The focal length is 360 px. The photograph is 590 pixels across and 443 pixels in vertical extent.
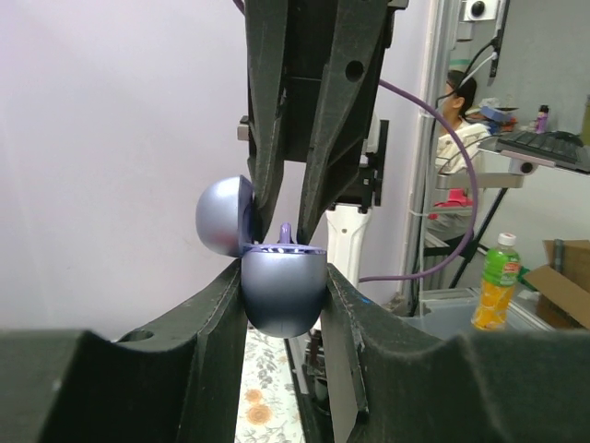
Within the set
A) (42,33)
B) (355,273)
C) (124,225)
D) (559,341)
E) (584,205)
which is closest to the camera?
(559,341)

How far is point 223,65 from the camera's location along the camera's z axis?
66.0cm

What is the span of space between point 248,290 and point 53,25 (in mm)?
721

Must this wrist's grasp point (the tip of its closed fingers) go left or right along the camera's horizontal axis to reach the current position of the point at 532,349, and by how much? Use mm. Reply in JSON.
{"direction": "right", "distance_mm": 24}

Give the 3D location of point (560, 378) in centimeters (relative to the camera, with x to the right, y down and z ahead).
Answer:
(2.4, 1.4, 3.1)

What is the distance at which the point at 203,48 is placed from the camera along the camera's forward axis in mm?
646

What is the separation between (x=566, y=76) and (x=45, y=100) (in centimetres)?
312.2

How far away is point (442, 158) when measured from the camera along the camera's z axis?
79.2 centimetres

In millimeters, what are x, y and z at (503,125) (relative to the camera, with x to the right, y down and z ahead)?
(1798, -822, 2979)

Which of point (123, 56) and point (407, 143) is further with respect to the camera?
point (407, 143)

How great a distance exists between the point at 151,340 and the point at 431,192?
2.561ft

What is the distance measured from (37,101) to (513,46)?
3497 mm

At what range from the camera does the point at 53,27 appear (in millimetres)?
602

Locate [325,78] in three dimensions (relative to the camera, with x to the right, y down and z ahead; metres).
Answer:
(0.017, -0.065, 0.161)

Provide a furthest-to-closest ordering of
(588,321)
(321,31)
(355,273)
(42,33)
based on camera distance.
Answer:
(588,321), (42,33), (355,273), (321,31)

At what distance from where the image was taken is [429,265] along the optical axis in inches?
44.69

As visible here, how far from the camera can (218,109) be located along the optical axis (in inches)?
26.95

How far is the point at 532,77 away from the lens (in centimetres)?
277.1

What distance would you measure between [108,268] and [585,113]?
8.679 ft

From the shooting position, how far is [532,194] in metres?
2.493

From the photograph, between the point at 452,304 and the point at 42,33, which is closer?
the point at 42,33

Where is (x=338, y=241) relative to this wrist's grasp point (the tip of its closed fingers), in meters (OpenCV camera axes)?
(0.075, 0.006, 0.372)

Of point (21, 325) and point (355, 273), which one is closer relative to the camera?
point (355, 273)

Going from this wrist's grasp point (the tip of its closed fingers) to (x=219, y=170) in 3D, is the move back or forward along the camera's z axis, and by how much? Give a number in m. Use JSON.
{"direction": "forward", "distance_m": 0.573}

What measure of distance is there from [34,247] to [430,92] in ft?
2.776

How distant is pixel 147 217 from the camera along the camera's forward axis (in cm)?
73.1

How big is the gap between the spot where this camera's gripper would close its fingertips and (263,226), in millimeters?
22
